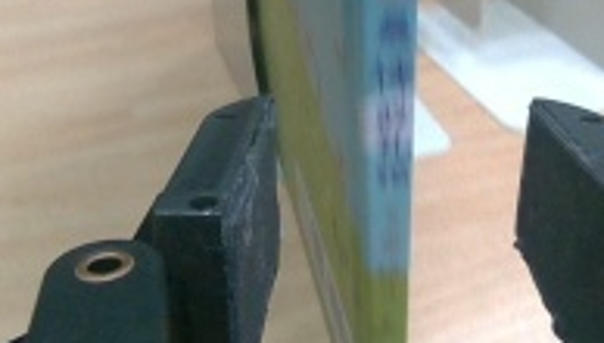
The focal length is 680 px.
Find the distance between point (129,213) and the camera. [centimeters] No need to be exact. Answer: 28 centimeters or so.
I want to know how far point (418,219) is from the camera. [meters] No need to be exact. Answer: It's 0.27 meters away.
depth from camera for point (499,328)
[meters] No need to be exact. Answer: Around 0.23 meters.
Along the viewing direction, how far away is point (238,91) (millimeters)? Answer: 349 millimeters from the camera.
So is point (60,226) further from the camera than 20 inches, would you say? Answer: No.
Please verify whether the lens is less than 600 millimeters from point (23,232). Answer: Yes.
